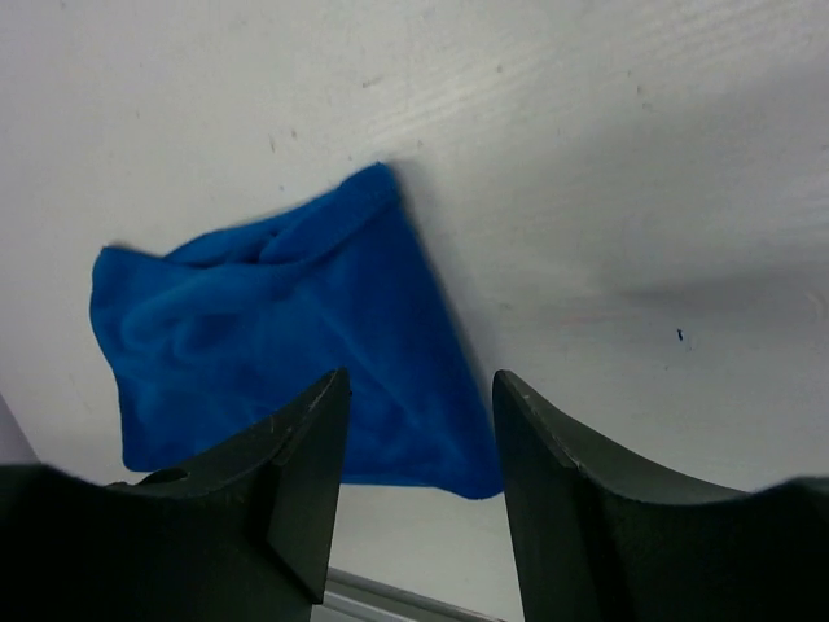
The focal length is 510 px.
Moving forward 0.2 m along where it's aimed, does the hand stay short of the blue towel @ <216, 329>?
No.
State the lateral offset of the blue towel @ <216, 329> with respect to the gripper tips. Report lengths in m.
0.112 to the left
